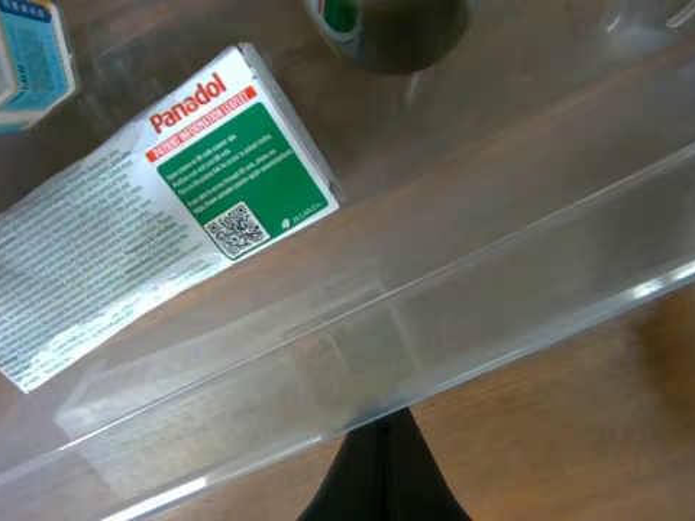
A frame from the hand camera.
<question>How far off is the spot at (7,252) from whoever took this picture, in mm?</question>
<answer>approximately 152mm</answer>
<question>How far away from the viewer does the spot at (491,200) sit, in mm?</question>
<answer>approximately 168mm</answer>
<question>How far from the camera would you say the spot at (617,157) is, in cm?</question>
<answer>approximately 15.9cm</answer>
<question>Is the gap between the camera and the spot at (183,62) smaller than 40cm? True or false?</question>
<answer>true</answer>
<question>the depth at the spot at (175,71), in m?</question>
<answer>approximately 0.155m</answer>
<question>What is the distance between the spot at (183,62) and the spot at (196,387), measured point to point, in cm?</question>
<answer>approximately 12.8cm</answer>
